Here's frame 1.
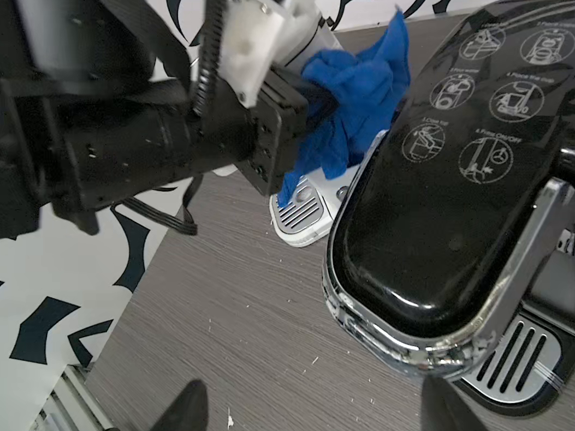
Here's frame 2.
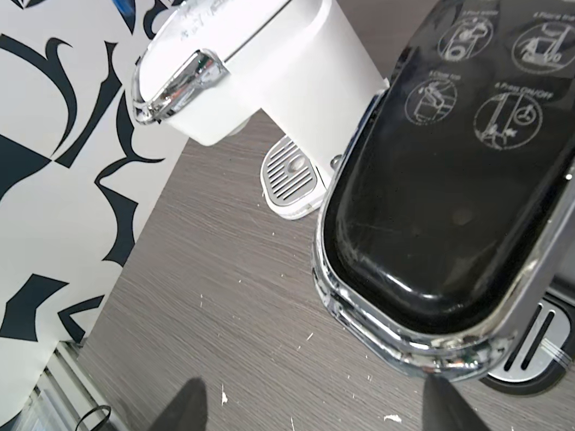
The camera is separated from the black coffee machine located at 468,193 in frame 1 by 15.4 cm.
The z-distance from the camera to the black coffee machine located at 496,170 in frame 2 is 12.3 cm.
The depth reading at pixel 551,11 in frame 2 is 12.8 cm.
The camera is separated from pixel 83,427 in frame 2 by 57.5 cm.
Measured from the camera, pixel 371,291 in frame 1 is 17.1 cm away.
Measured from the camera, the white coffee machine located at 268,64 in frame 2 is 29.9 cm away.
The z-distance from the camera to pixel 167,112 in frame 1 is 20.7 cm.
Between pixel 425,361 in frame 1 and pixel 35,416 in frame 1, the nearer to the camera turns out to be pixel 425,361 in frame 1.
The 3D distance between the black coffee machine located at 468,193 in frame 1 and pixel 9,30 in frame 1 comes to 20.3 cm.
